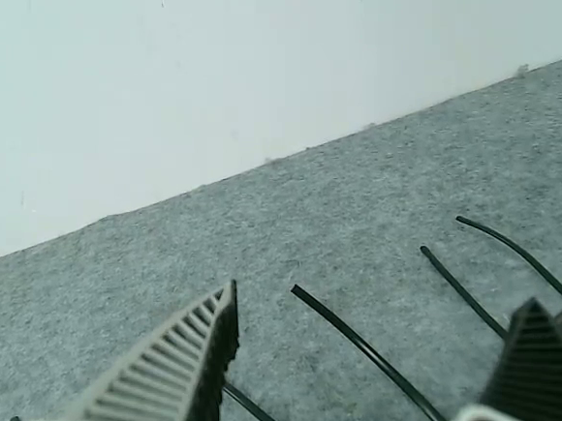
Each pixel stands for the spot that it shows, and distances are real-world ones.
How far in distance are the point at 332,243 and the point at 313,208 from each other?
0.06 m

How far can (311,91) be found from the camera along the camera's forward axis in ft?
1.48

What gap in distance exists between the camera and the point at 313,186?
413mm

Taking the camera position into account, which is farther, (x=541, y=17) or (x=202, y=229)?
(x=541, y=17)

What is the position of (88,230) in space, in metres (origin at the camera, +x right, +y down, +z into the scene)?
(-0.201, 0.021, 0.458)

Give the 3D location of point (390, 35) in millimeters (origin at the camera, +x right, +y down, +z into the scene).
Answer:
(111, -177, 444)

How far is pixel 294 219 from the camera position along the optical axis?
14.87 inches

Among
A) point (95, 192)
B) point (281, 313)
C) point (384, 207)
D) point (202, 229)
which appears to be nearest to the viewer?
point (281, 313)

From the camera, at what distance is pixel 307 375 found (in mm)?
250

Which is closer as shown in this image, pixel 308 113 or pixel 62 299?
pixel 62 299

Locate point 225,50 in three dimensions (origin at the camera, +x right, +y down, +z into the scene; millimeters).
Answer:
(-52, -150, 413)

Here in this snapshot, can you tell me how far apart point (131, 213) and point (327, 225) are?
0.22 m

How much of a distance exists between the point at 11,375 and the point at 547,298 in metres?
0.36

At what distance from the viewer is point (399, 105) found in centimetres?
48.3

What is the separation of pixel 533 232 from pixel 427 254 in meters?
0.07

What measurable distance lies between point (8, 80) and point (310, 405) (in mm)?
365

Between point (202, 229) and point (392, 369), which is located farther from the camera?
point (202, 229)

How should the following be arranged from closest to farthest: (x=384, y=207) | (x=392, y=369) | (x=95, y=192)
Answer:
1. (x=392, y=369)
2. (x=384, y=207)
3. (x=95, y=192)

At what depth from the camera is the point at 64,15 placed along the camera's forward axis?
369 millimetres

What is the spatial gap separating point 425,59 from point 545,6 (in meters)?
0.14

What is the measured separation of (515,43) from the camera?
0.48m

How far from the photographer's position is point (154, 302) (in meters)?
0.34

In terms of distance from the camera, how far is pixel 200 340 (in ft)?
0.33
